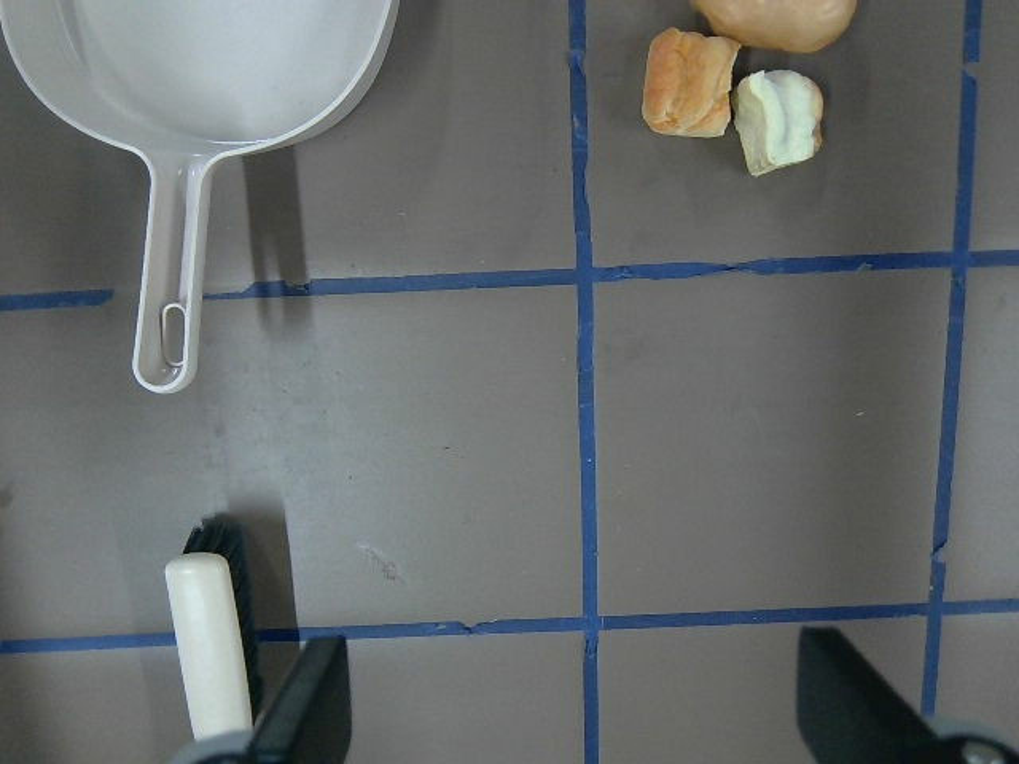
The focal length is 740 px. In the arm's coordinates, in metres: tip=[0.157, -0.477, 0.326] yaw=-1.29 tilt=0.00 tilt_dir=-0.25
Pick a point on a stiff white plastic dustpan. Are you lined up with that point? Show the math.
Stiff white plastic dustpan: at (185, 83)
Going straight down, the gripper lands at: (531, 416)
Offset right in the picture ~ -0.208 m
Offset up in the picture ~ 0.213 m
Picture right, in the arm's axes = (cos(yaw), sin(yaw)) = (cos(-1.29), sin(-1.29)) = (0.277, -0.961)
Picture up, in the arm's axes = (-sin(yaw), cos(yaw)) = (0.961, 0.277)
Move = offset right * picture right + offset up * picture up = -0.208 * (0.277, -0.961) + 0.213 * (0.961, 0.277) = (0.147, 0.259) m
Goal = tip + move = (0.157, -0.477) + (0.147, 0.259) = (0.304, -0.218) m
Length of the move = sqrt(0.147**2 + 0.259**2) = 0.298 m
Lined up (within 0.02 m)? 0.298 >= 0.02, so no
